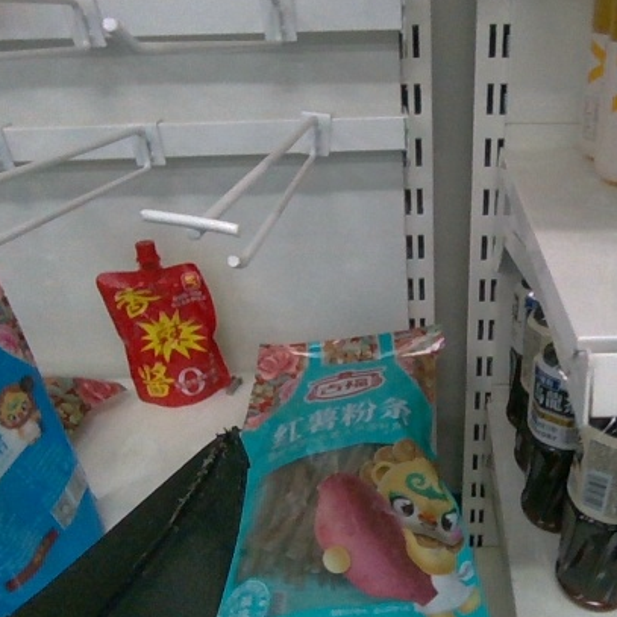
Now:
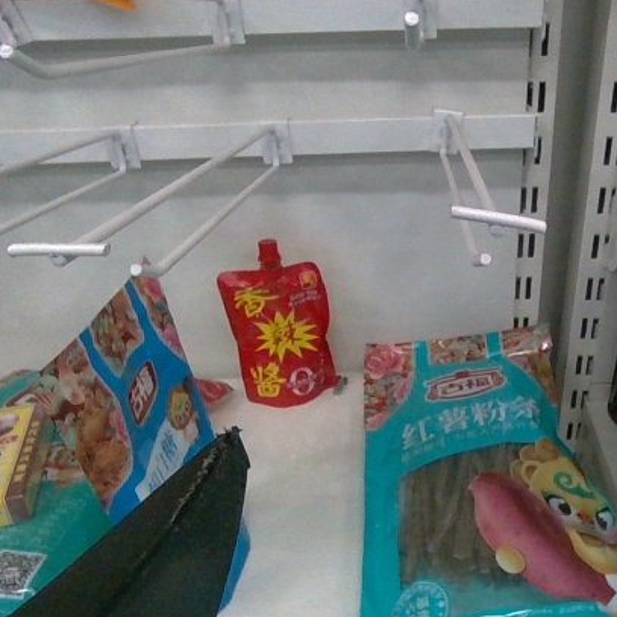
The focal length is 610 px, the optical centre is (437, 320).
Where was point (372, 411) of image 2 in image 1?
[255, 411]
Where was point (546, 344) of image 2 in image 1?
[438, 346]
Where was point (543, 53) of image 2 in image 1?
[415, 55]
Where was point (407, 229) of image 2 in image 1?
[292, 231]
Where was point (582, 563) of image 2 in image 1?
[411, 564]
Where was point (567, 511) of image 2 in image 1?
[409, 512]
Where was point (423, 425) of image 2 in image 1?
[295, 425]
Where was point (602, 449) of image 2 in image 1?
[494, 450]
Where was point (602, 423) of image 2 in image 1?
[498, 424]
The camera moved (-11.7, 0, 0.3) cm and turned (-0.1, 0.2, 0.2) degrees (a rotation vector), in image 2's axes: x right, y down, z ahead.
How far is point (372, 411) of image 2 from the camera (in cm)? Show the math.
Same point in image 1: (255, 411)
Lens distortion: small
With the camera's turn undone = (255, 411) rotated by (0.1, -0.2, -0.2) degrees = (253, 411)
Shift in x = 253 - 372 = -119 px
Pixels from centre = 253 - 437 = -184 px
Depth = (focal length * move right - pixels from centre * move ahead) / shift = (610 * (-11.7) - (-184) * 0.3) / (-119) = (-7137 - (-55.2)) / (-119) = -7081.8 / (-119) = 59.5 cm
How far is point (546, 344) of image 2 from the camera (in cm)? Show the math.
Same point in image 1: (438, 346)
Lens distortion: small
With the camera's turn undone = (438, 346) rotated by (0.1, -0.2, -0.2) degrees = (436, 345)
Shift in x = 436 - 546 = -110 px
Pixels from centre = 436 - 437 = -1 px
Depth = (focal length * move right - pixels from centre * move ahead) / shift = (610 * (-11.7) - (-1) * 0.3) / (-110) = (-7137 - (-0.3)) / (-110) = -7136.7 / (-110) = 64.9 cm
